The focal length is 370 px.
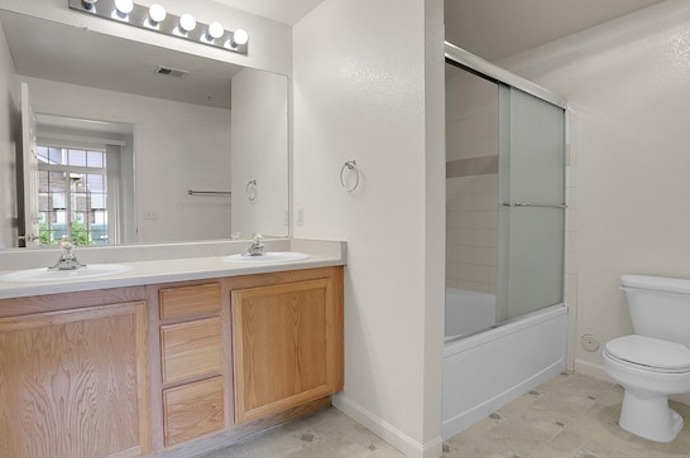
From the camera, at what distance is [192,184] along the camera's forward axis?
2100mm

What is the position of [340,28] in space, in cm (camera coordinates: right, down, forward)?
(-3, -110, 204)

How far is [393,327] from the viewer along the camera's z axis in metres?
1.77

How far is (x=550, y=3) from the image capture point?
7.38 feet

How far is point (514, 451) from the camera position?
175 centimetres

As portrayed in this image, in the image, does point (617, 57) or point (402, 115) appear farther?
point (617, 57)

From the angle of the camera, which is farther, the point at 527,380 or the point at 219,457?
the point at 527,380

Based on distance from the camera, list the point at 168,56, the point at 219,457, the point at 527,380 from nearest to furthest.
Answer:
the point at 219,457 → the point at 168,56 → the point at 527,380

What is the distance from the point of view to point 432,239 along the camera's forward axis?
165 cm

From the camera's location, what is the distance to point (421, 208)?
1.62 meters

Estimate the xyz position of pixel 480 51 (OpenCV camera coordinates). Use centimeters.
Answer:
(102, -135, 289)

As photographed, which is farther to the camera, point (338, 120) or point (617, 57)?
point (617, 57)

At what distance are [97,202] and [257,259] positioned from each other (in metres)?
0.83

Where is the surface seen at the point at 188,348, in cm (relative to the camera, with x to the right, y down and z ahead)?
(-65, 50, 152)

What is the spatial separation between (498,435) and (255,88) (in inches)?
91.6

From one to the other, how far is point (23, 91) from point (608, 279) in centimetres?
343

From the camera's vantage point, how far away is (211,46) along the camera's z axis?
210cm

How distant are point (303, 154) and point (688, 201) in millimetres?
2203

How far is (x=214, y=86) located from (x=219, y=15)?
41 centimetres

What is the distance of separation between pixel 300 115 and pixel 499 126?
3.97 ft

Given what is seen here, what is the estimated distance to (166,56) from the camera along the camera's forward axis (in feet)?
6.44

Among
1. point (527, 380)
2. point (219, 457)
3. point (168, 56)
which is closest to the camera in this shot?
point (219, 457)

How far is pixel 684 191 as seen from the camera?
7.27 feet
